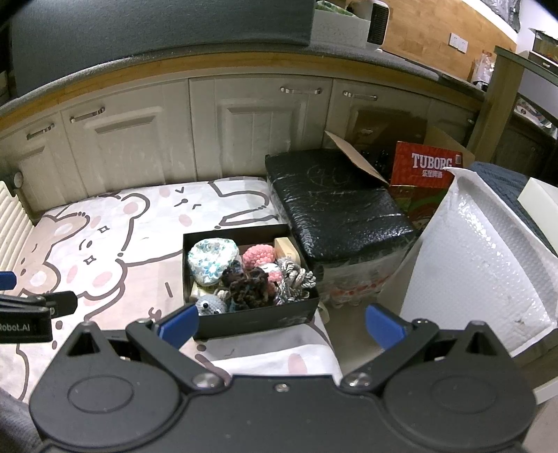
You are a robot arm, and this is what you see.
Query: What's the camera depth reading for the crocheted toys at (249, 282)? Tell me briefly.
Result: It's roughly 37.0 cm from the lens.
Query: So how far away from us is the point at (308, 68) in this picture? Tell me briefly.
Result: It's 49.9 cm away.
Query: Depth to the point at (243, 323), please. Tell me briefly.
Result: Roughly 36.2 cm from the viewpoint.
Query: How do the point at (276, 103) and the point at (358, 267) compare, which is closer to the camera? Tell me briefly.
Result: The point at (358, 267) is nearer.
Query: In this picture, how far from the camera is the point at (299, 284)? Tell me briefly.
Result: Its depth is about 36.7 cm.
